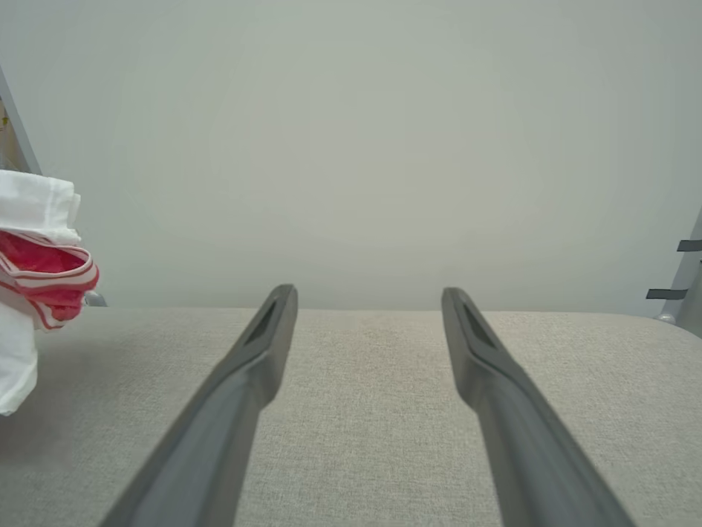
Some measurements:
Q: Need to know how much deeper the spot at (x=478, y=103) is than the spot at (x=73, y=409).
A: approximately 193 mm
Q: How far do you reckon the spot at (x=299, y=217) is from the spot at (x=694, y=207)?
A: approximately 649 mm
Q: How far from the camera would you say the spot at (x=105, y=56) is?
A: approximately 584 mm
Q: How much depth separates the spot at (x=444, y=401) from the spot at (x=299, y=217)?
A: approximately 333 mm
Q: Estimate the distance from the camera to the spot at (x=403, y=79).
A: approximately 535 mm
